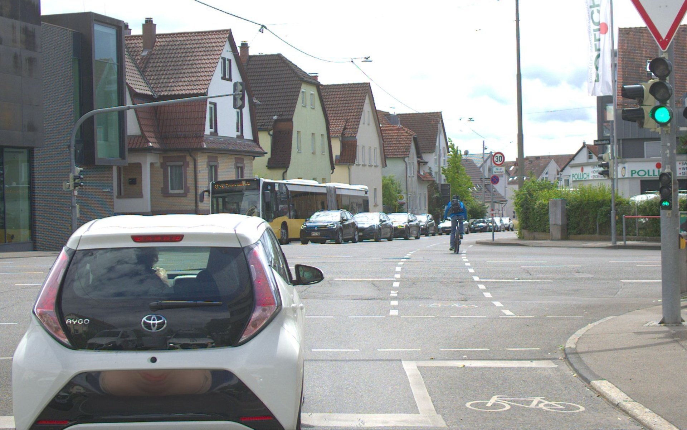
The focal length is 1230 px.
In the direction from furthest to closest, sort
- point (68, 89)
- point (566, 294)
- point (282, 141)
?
point (282, 141) > point (68, 89) > point (566, 294)

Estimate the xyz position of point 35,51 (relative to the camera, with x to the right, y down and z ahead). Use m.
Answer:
(-11.24, -5.80, 45.07)

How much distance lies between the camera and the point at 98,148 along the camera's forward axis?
5041cm

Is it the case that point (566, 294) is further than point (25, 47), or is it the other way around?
point (25, 47)

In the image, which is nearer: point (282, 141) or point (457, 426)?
point (457, 426)

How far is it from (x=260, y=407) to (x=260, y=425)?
0.10 metres

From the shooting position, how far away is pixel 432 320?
1665 centimetres

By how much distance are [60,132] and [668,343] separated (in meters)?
37.9

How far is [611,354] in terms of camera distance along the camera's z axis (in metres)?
12.2

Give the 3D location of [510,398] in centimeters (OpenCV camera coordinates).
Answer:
(137, 150, 990)

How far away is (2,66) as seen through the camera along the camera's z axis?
42823 mm

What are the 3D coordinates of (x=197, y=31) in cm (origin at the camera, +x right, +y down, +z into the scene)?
(-757, -935, 6460)

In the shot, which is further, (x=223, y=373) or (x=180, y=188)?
(x=180, y=188)

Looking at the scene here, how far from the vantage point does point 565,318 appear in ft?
55.7

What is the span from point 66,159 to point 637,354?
127 ft

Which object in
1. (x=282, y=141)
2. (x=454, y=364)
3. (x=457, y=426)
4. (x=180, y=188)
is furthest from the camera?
(x=282, y=141)

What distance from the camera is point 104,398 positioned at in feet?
20.6

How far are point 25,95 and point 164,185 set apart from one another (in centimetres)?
1758

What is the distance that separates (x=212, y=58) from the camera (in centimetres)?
6291

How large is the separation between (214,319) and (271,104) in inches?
2727

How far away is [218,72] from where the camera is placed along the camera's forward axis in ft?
203

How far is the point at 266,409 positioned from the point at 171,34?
60.3 m

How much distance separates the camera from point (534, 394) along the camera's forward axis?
1018 cm
